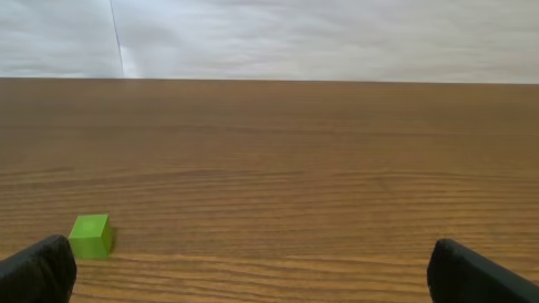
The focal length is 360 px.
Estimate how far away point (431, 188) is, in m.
0.389
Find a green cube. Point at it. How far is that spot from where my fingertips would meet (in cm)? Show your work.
Where the fingertips would meet: pixel (253, 253), depth ~ 9.8 cm
Green cube: pixel (91, 236), depth ~ 29.4 cm
Forward = object depth - fingertip depth = 29.4 - 9.8 = 19.6 cm
Right of the fingertips ~ -13.2 cm
Down from the fingertips ~ 4.4 cm
Straight-line distance = sqrt(forward**2 + right**2 + down**2) = sqrt(19.6**2 + (-13.2)**2 + 4.4**2) = 24.0 cm
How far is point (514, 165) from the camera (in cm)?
42.7
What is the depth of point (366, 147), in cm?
45.7
